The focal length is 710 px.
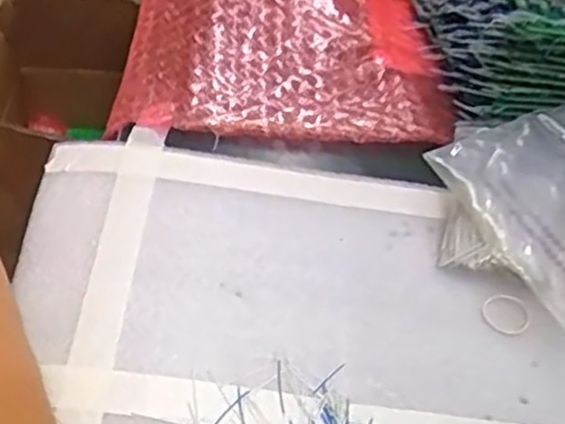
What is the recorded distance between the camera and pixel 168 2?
1.541 ft

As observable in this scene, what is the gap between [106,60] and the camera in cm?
101.9

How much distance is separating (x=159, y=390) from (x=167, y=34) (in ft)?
0.830

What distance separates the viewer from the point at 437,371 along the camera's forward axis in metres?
0.313

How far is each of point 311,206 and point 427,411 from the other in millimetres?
122

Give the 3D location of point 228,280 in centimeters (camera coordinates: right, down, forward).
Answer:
(-2.5, 3.2, 32.3)

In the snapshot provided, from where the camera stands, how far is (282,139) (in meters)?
0.412

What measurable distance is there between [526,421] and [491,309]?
0.183 feet

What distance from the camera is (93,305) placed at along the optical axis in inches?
11.81

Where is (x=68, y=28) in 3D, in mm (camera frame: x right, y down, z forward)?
(-293, -248, 975)

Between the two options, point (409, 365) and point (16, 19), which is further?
point (16, 19)

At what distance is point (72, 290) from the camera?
12.05 inches

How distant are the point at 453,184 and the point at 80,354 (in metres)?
0.203

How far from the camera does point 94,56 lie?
1011mm

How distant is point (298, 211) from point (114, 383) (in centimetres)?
13.5

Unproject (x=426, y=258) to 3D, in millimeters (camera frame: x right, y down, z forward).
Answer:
(70, 24, 358)

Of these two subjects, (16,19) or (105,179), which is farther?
(16,19)

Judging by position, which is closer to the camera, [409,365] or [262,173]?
[409,365]

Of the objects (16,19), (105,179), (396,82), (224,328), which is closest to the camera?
(224,328)

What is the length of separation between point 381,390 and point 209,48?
24.1 centimetres

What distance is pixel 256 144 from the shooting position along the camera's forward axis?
406 mm

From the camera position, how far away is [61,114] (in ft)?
3.405

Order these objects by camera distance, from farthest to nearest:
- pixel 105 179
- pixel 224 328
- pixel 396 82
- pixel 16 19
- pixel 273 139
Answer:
pixel 16 19
pixel 396 82
pixel 273 139
pixel 105 179
pixel 224 328
